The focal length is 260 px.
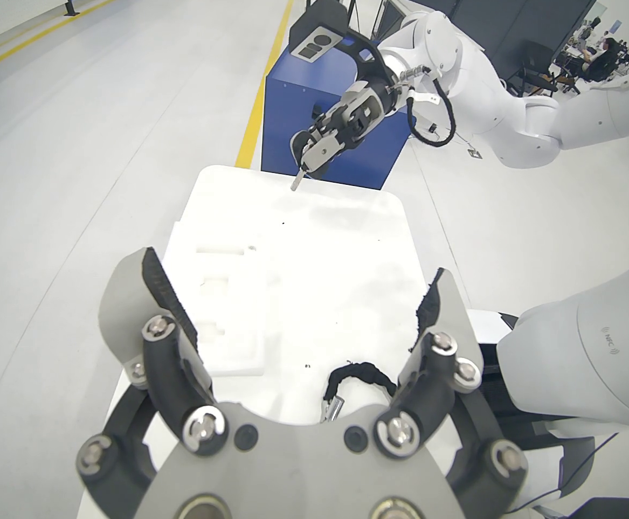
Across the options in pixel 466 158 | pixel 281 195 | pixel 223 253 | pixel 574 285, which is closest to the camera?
pixel 223 253

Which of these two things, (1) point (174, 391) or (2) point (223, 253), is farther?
(2) point (223, 253)

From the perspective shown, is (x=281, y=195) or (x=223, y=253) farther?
(x=281, y=195)

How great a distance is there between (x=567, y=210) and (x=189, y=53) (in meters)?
3.854

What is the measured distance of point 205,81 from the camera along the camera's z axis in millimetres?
2174

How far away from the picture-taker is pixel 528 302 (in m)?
1.539

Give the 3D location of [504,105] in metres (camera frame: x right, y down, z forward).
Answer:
(0.302, -0.244, 0.398)

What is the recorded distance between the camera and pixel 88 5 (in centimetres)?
276.3

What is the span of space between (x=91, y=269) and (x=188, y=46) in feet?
8.917

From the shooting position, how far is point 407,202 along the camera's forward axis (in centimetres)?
181.7

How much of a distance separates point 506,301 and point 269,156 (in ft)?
5.105

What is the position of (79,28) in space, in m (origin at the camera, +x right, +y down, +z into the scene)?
(-2.555, -2.521, 2.373)

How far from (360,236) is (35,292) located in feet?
4.392

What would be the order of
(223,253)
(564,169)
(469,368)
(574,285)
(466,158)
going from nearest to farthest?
(469,368), (223,253), (574,285), (466,158), (564,169)

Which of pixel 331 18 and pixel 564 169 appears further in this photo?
pixel 564 169

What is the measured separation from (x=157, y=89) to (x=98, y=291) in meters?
1.818

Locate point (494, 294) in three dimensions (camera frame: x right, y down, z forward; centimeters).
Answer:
(104.9, 20.4, 151.3)

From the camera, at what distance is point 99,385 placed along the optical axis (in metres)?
0.861

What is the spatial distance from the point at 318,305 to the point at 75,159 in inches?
70.86

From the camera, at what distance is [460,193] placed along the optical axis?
2012mm

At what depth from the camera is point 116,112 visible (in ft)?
5.602

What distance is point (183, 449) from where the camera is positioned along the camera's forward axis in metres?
0.055

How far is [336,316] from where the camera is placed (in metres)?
0.537
